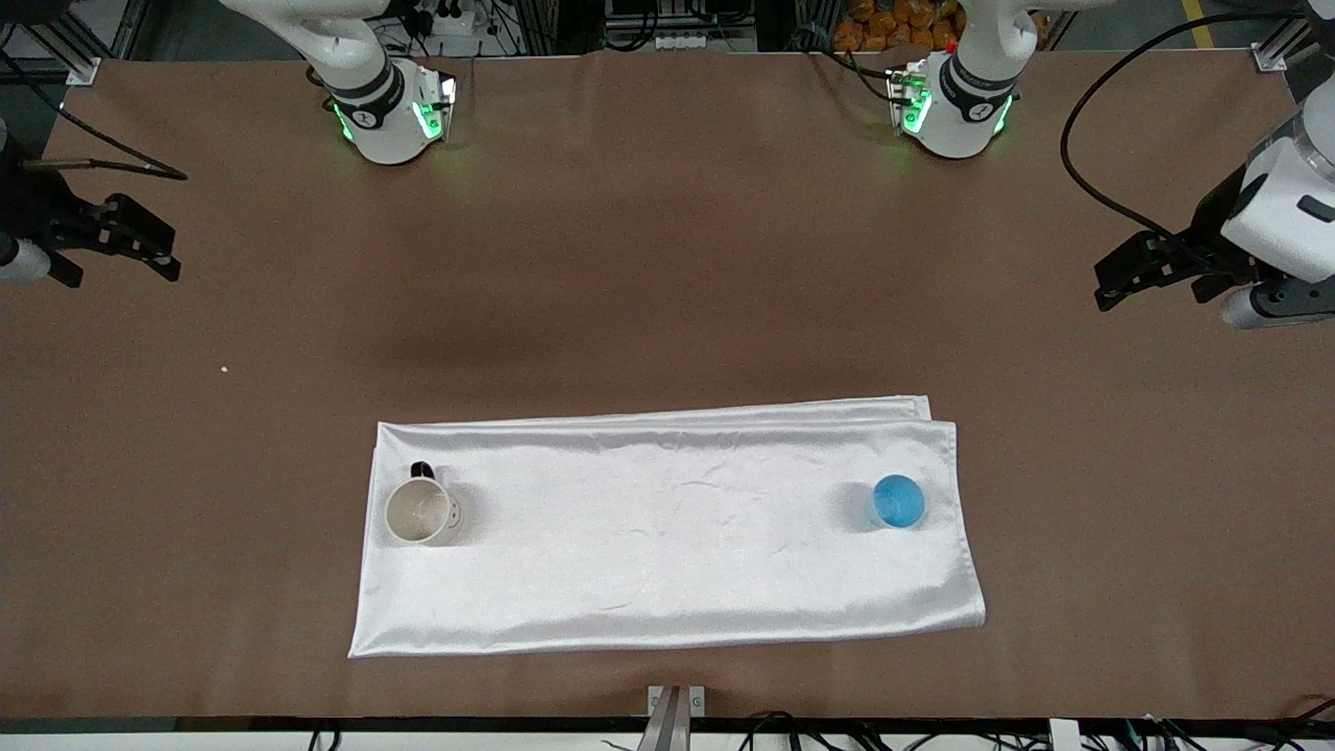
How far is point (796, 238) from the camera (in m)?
1.199
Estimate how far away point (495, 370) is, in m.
1.135
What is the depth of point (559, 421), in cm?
107.9
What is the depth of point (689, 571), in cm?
101.1
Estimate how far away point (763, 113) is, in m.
1.285
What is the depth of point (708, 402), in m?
1.100
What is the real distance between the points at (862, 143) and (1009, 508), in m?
0.686
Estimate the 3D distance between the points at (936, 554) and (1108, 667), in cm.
26.9
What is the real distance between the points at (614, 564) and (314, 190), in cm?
87.0
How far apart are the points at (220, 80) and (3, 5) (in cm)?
108.9
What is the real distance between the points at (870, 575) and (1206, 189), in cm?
94.7
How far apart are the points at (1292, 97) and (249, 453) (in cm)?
197.2
